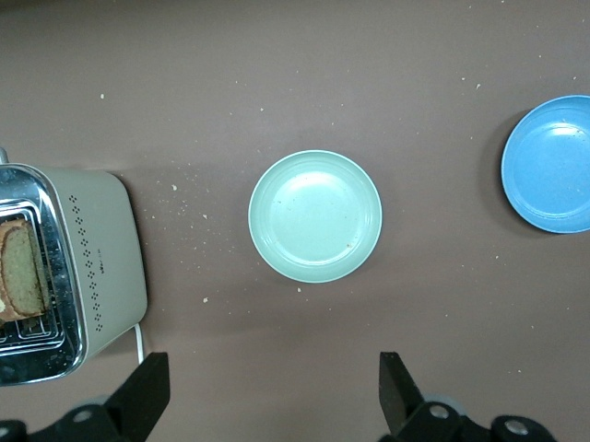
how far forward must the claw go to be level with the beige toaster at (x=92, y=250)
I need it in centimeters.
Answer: 26.7 cm
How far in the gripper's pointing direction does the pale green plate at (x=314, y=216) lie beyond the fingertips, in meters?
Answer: 0.384 m
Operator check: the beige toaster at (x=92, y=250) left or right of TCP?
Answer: left
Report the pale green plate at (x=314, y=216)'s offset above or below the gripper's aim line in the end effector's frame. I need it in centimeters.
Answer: 4.1 cm up
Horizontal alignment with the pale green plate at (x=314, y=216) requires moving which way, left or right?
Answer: right
